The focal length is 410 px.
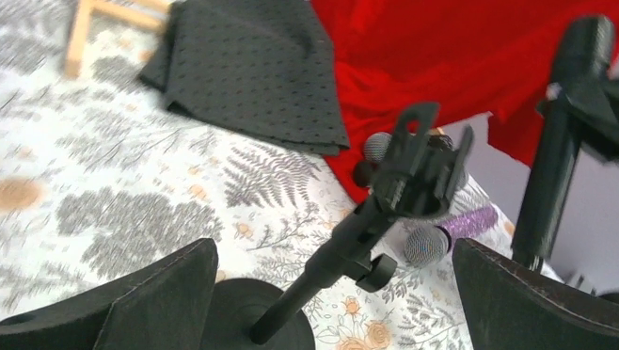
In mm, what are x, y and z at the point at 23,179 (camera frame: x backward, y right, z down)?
(-332, -222, 4)

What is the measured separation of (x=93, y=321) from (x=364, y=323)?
0.355 meters

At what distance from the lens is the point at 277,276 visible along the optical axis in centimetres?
38.5

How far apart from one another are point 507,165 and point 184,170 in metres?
0.640

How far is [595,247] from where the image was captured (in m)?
0.695

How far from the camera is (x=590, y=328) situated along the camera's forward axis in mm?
64

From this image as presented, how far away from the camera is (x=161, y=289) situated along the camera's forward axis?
0.340 ft

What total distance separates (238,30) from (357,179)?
257 mm

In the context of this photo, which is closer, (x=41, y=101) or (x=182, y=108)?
(x=41, y=101)

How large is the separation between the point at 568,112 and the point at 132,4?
51.5 cm

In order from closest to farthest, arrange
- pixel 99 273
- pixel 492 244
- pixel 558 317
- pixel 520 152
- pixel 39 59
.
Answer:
pixel 558 317 < pixel 99 273 < pixel 39 59 < pixel 520 152 < pixel 492 244

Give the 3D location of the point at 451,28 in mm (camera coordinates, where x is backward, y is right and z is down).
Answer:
(-600, 214, -220)

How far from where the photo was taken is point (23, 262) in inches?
11.48

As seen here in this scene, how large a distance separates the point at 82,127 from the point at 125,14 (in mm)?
201

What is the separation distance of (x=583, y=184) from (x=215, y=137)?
65.2 cm

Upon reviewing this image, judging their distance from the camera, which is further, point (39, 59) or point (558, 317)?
point (39, 59)

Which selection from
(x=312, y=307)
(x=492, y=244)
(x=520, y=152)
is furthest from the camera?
(x=492, y=244)

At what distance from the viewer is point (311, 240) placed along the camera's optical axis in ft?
1.440

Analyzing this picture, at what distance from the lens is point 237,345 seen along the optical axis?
0.303 m

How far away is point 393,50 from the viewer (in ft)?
2.189

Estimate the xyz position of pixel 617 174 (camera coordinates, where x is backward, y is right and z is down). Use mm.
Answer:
(-660, 540, -1)

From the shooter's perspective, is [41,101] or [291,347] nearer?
[291,347]

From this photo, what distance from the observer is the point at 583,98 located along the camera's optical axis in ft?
0.971
